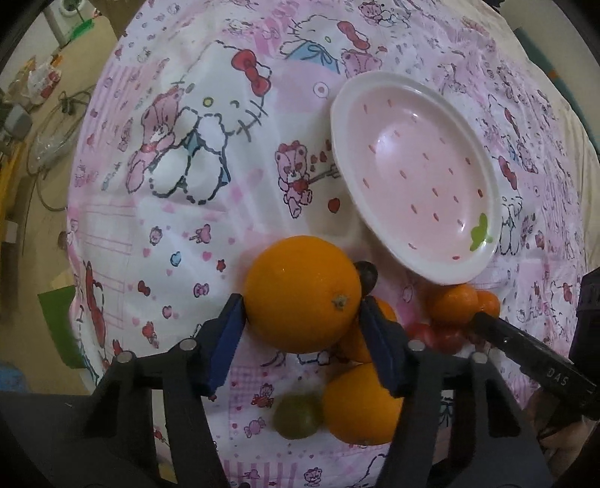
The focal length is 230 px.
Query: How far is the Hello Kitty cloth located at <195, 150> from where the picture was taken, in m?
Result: Somewhere near 0.120 m.
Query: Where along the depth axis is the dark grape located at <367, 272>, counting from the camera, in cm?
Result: I'd estimate 14.1 cm.
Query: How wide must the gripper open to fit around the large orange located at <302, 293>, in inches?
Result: That'd be about 2.2 in.
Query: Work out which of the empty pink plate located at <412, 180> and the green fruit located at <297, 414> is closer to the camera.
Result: The closer one is the green fruit.
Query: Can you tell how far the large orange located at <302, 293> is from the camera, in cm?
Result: Approximately 9.9 cm.
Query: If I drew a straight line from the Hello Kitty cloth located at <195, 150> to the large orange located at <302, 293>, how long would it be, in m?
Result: Just about 0.102 m.
